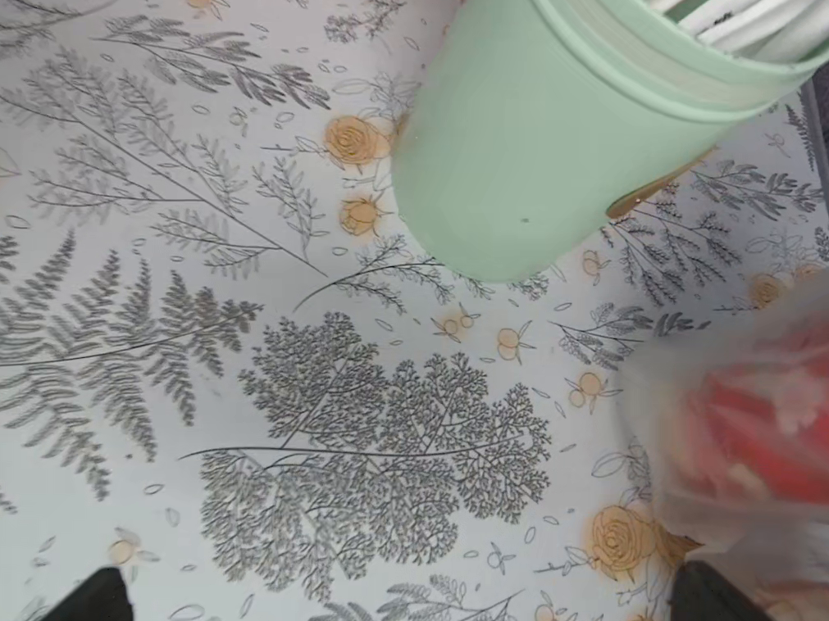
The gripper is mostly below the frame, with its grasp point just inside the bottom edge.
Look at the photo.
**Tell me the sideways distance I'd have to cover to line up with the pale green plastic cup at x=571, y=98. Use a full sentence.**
Seen from the wrist camera, the pale green plastic cup is offset from the fingertips by 5.1 centimeters to the right.

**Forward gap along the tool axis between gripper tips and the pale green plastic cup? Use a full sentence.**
Measured along the approach axis, the fingertips are short of the pale green plastic cup by 11.0 centimeters.

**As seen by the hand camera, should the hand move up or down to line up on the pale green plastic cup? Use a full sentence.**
Going by the hand-eye camera, the hand must shift toward the pale green plastic cup up.

